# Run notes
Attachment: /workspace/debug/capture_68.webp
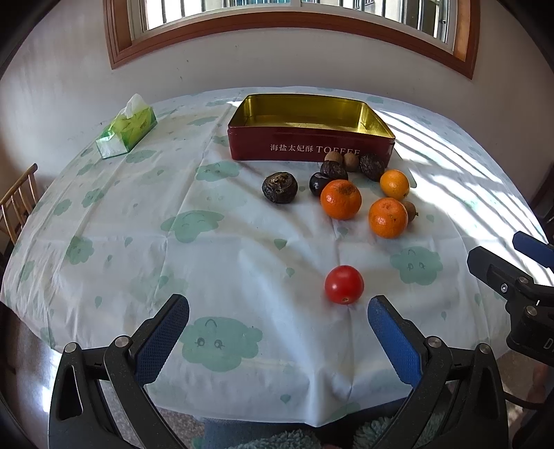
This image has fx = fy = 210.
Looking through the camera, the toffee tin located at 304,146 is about 259mm away.
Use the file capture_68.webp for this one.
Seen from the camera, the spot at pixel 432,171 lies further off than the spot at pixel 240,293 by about 116mm.
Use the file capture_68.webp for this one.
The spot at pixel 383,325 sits 86mm from the camera.
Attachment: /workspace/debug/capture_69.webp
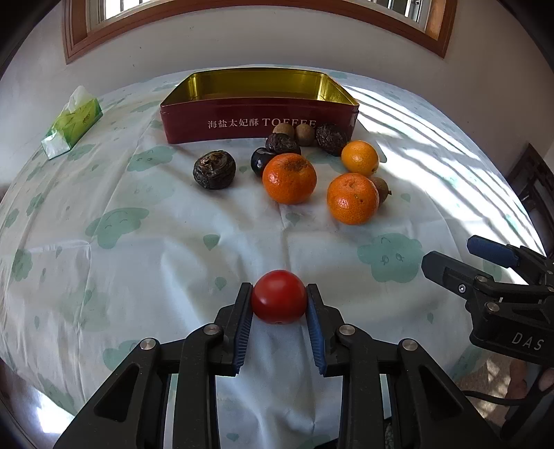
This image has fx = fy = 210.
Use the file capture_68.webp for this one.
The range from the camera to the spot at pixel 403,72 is 523mm.
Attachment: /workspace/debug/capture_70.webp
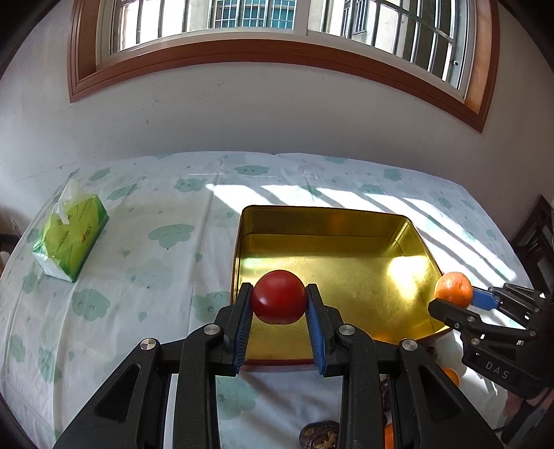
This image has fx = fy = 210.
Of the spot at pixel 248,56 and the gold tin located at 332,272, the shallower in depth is the gold tin located at 332,272.
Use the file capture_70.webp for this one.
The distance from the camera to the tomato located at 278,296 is 102mm.
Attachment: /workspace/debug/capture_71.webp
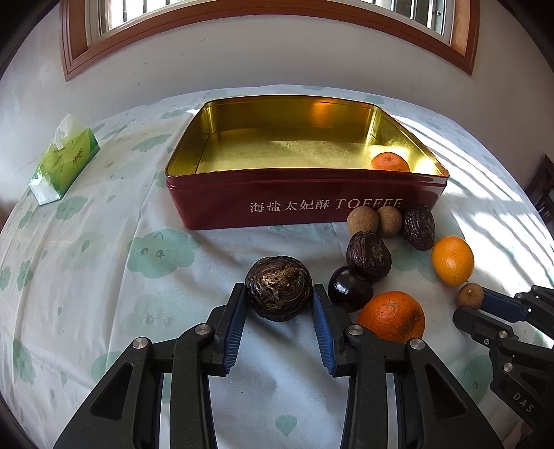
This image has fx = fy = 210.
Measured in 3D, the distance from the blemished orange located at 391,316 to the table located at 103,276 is 199mm.
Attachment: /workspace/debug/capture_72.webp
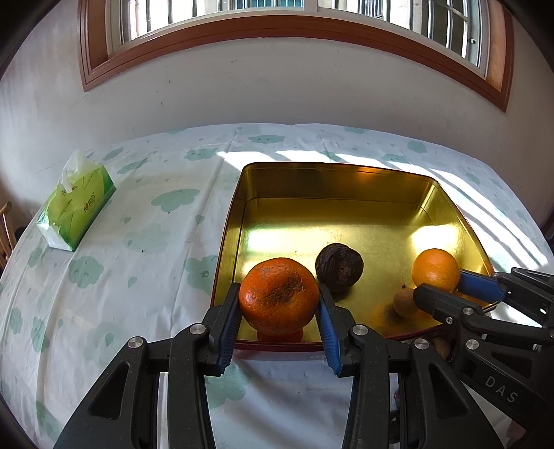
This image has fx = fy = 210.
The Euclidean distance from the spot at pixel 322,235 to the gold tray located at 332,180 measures 66mm.
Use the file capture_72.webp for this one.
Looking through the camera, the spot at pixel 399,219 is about 226mm away.
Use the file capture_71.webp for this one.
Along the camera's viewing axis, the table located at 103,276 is 127mm out.
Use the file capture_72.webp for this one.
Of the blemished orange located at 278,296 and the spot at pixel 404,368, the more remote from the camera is the blemished orange located at 278,296.
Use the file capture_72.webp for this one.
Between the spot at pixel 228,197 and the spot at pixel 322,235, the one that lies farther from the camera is the spot at pixel 228,197.
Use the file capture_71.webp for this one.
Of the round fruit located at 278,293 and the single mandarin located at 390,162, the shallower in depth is the round fruit.
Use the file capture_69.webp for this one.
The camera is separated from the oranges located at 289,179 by 148mm.
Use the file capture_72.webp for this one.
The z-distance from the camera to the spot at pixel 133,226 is 219mm.
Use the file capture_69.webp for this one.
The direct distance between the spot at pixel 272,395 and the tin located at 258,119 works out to 241mm.
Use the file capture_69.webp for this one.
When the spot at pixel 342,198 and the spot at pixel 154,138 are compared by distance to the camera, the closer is the spot at pixel 342,198.
